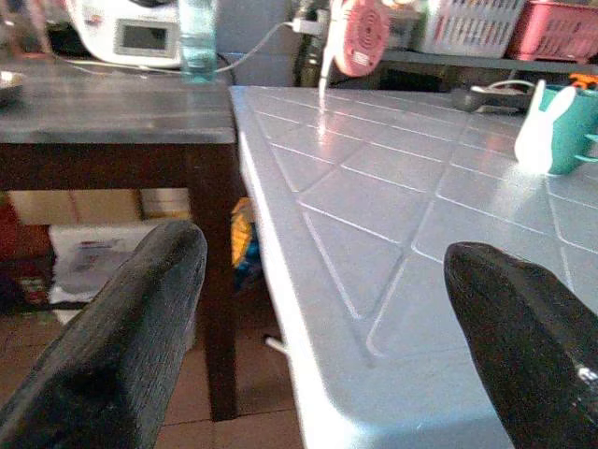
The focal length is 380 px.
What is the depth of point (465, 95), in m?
0.726
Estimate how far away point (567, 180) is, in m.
0.455
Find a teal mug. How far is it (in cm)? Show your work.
Position in the image: (555, 139)
Edge pixels: (552, 173), (569, 86)
Apparent size = sqrt((569 - 552)**2 + (173 - 86)**2) = 89 px
Physical size ~ 10.0 cm
Depth = focal length * physical size / apparent size = 380 * 10.0 / 89 = 42.7 cm
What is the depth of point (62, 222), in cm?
102.3
